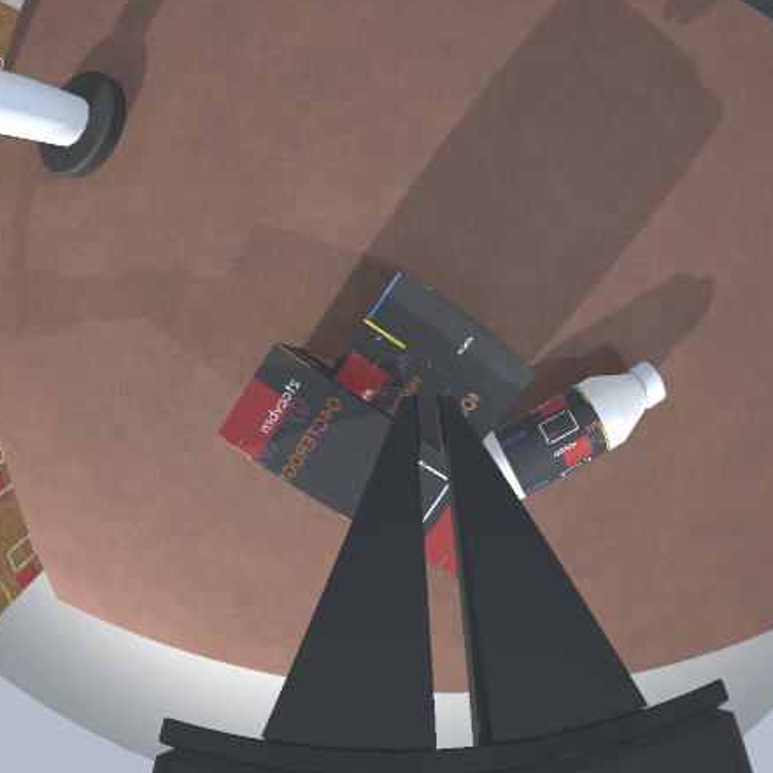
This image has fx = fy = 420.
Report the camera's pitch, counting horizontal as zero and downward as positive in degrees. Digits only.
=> 72
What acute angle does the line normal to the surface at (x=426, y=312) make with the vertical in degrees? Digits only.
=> 0
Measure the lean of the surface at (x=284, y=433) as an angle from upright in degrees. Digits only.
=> 73
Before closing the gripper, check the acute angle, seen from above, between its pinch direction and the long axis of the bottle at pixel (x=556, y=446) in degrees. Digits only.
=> 28
